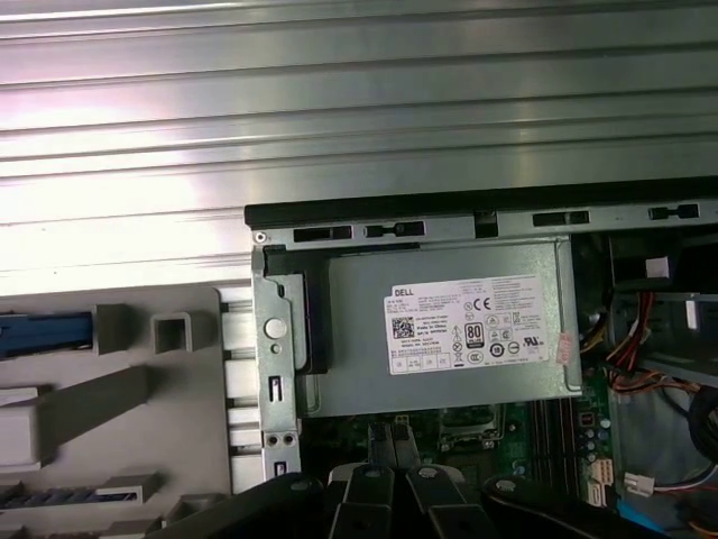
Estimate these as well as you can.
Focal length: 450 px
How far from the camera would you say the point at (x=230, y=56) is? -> 38.0cm
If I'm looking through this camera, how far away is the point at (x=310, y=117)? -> 37.9cm
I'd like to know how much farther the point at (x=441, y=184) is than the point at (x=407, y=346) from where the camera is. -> 16.5cm
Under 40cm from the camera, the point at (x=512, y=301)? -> yes
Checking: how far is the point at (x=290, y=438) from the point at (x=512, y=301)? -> 12.2cm
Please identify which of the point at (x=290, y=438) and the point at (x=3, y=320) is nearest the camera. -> the point at (x=290, y=438)
